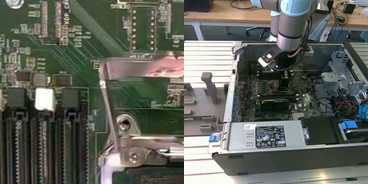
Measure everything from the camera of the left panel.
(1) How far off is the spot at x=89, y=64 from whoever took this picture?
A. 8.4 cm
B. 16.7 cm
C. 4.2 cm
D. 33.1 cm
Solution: B. 16.7 cm
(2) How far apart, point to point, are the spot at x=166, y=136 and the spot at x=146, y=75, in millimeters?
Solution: 28 mm
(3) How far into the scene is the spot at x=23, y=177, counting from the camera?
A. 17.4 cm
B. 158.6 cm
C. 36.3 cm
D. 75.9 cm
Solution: A. 17.4 cm
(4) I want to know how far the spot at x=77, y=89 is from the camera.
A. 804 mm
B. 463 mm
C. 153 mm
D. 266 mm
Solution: C. 153 mm
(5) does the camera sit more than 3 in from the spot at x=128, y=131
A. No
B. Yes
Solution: B. Yes
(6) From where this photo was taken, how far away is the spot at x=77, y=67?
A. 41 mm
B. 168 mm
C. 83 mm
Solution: B. 168 mm
